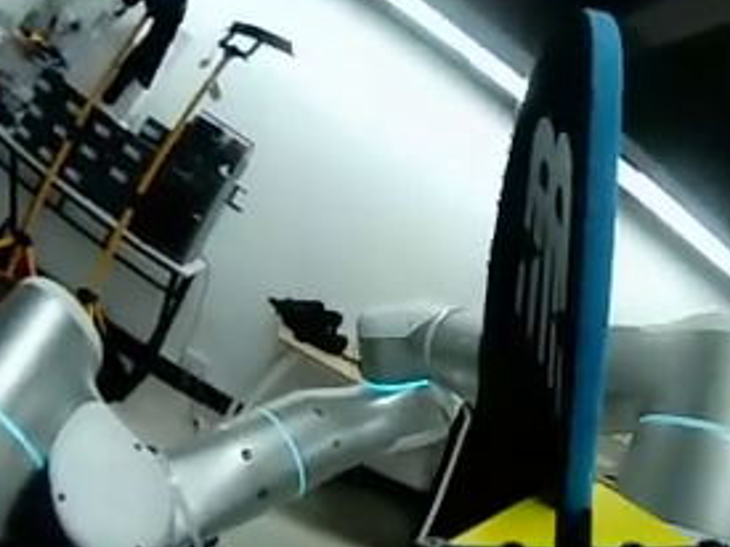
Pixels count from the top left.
The surface at (x=168, y=466) sits 1.5 ft from the camera.
Between the surface at (x=173, y=346) and the surface at (x=168, y=466), the distance is 9.3 ft.
The surface at (x=173, y=346) is at a depth of 10.2 ft.
In this image, the depth of the surface at (x=728, y=495) is roughly 0.9 ft.
